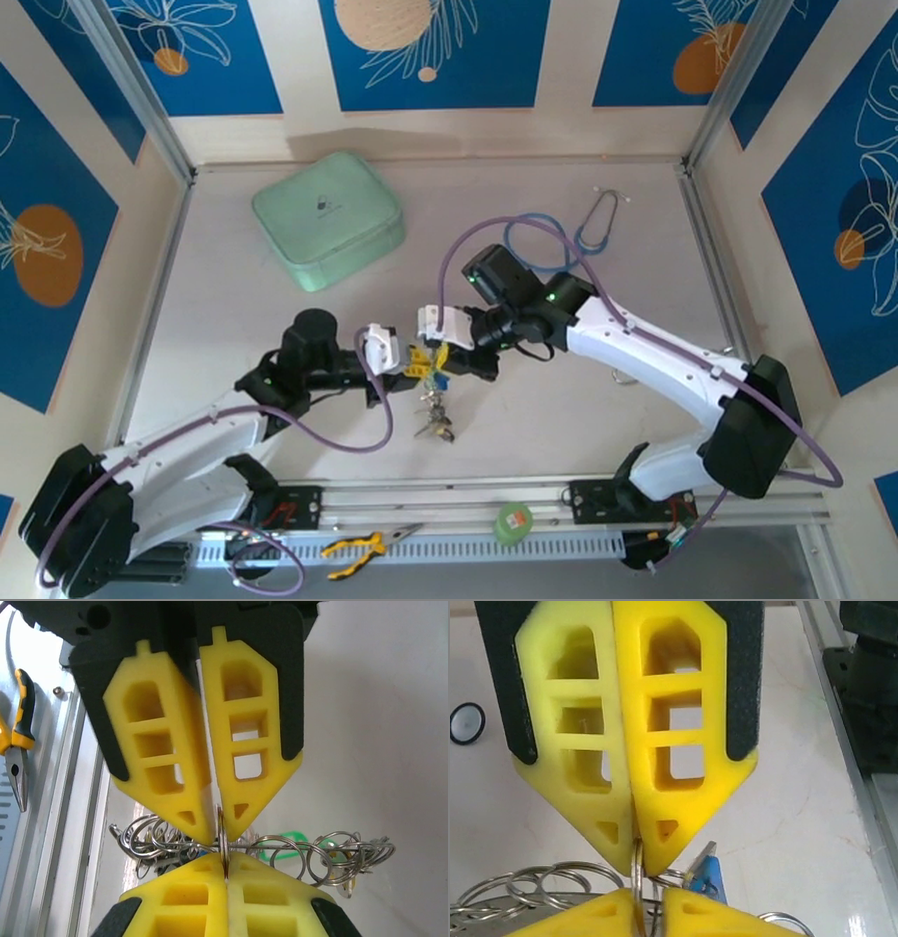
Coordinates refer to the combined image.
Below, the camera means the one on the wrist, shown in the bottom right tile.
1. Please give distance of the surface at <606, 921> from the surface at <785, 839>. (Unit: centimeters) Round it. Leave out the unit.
26
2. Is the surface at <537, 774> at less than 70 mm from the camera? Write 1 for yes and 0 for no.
0
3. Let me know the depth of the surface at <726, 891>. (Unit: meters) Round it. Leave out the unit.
0.28
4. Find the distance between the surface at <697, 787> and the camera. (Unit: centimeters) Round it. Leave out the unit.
9
